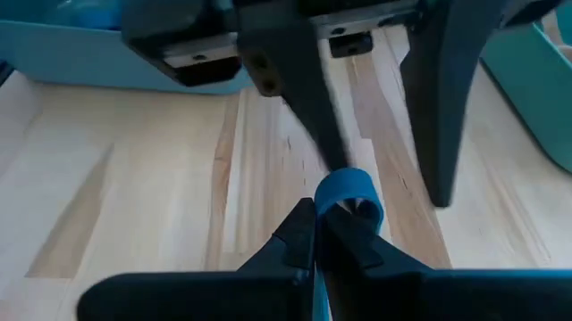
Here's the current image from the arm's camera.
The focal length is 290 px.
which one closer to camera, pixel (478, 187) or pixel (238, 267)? Pixel (238, 267) sits closer.
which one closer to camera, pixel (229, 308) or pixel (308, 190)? Pixel (229, 308) sits closer.
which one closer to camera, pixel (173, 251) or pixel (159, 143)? Pixel (173, 251) sits closer.
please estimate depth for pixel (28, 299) Close to 7.2 in.
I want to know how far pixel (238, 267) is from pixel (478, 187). Best guess: 8.8 in.
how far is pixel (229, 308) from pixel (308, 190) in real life The distance is about 8.4 in.
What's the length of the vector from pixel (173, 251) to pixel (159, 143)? About 4.0 in.
